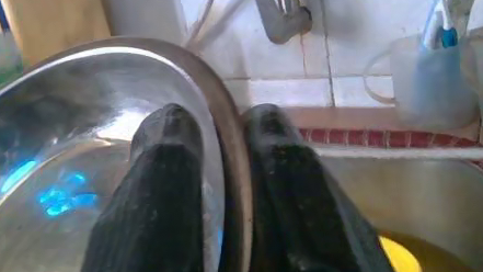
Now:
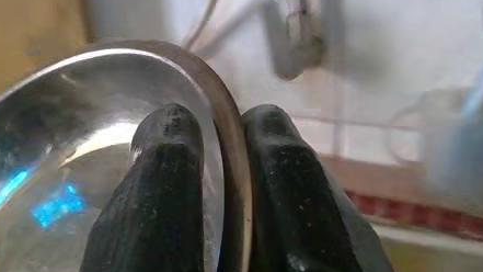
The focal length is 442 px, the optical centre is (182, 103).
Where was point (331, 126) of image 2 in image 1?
[322, 81]
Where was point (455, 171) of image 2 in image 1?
[419, 99]
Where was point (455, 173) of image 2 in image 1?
[419, 101]
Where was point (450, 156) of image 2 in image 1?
[414, 87]
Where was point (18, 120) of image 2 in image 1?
moved
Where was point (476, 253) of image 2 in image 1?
[437, 158]
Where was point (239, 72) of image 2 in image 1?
[243, 46]
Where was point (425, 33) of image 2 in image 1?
out of view
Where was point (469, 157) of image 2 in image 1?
[428, 86]
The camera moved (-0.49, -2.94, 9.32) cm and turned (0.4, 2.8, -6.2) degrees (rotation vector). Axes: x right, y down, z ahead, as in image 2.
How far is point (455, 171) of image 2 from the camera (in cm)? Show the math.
Match in image 1: (419, 99)
Lens distortion: small
With the camera's turn undone = (419, 99) rotated by (-0.4, -2.8, 6.2) degrees = (391, 126)
Parallax in x = 391 − 455 = -64 px
Pixels from centre = 391 − 182 = 209 px
Depth = (focal length × move right − pixels from centre × move ahead) ÷ parallax = (442 × (-0.49) − 209 × 9.32) ÷ (-64) = (-216.58 − 1947.88) ÷ (-64) = -2164.46 ÷ (-64) = 33.8 cm
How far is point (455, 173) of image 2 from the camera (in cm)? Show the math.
Match in image 1: (419, 101)
Lens distortion: small
With the camera's turn undone = (419, 101) rotated by (-0.4, -2.8, 6.2) degrees = (391, 128)
Parallax in x = 391 − 455 = -64 px
Pixels from centre = 391 − 182 = 209 px
Depth = (focal length × move right − pixels from centre × move ahead) ÷ parallax = (442 × (-0.49) − 209 × 9.32) ÷ (-64) = (-216.58 − 1947.88) ÷ (-64) = -2164.46 ÷ (-64) = 33.8 cm
